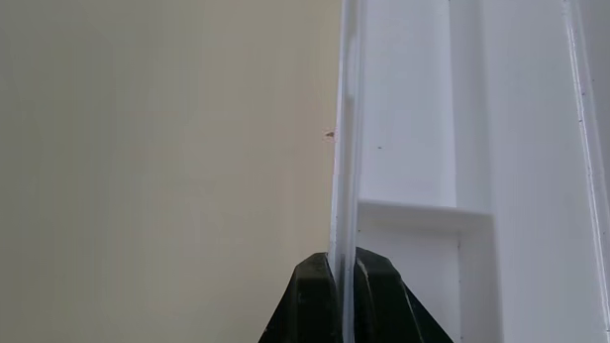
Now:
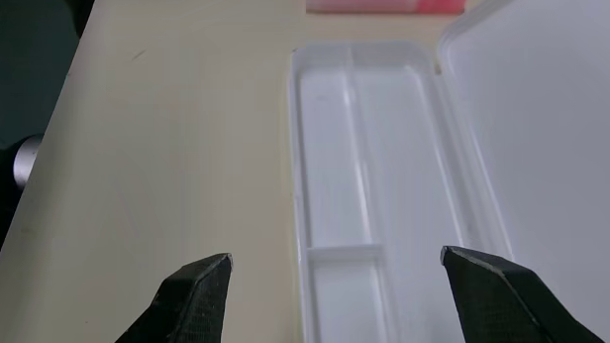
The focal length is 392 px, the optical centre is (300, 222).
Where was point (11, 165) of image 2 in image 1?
out of view
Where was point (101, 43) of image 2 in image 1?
out of view
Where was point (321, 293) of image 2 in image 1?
hidden
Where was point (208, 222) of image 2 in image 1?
[145, 185]
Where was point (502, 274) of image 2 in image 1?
on the gripper
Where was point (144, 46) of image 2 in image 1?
out of view
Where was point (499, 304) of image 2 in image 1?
on the gripper
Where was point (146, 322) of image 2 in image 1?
on the gripper
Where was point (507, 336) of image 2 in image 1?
on the gripper
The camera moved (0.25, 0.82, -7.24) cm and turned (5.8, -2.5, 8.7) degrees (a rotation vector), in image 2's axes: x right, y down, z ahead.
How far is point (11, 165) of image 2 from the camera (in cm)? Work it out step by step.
In image 1: out of view, so can't triangulate
Depth ≈ 31.2 cm
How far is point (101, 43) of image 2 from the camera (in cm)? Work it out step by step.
In image 1: out of view, so can't triangulate
Depth ≈ 27.2 cm
